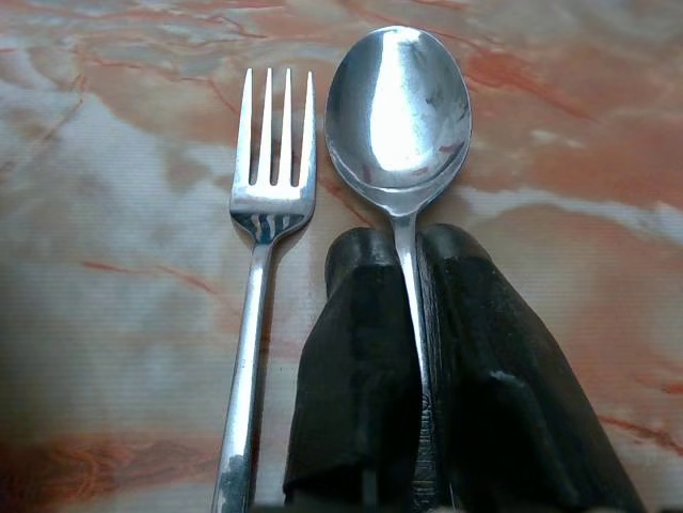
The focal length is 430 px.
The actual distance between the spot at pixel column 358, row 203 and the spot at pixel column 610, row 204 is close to 3 inches.
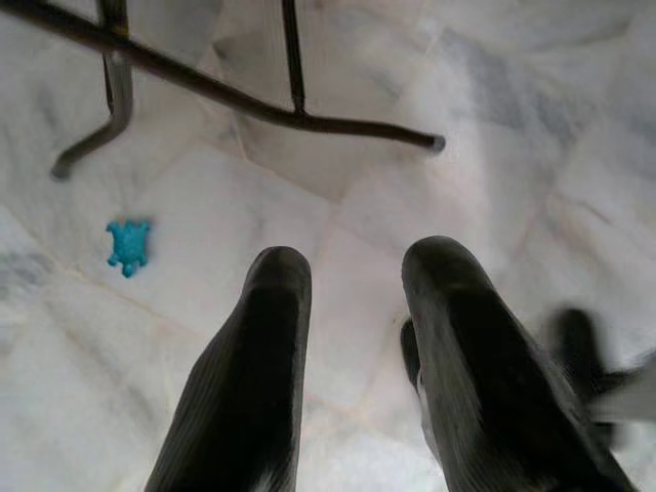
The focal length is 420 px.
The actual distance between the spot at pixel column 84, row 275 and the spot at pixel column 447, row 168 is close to 25 inches.
